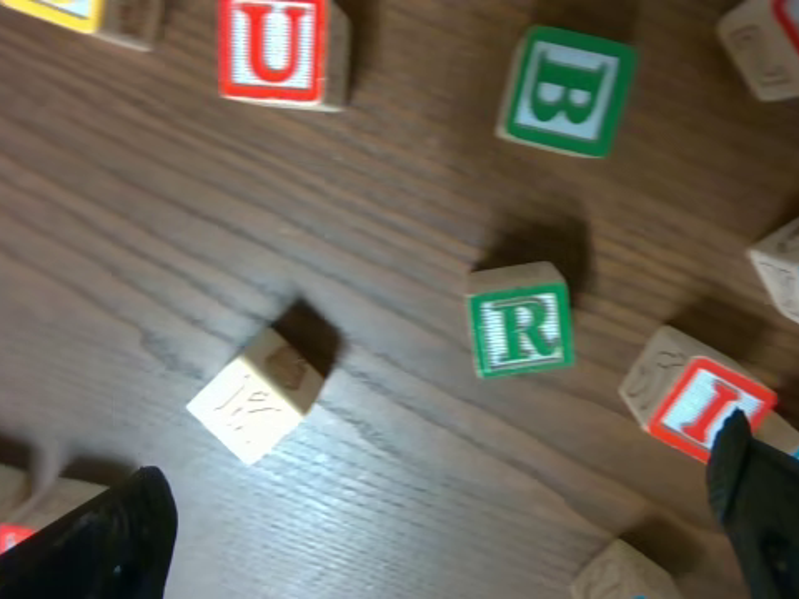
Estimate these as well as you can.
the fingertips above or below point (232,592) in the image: Above.
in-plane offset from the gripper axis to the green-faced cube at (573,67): 39 millimetres to the right; 67 millimetres up.
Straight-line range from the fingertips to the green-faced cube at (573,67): 115 millimetres.
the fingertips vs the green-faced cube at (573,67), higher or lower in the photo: Lower.
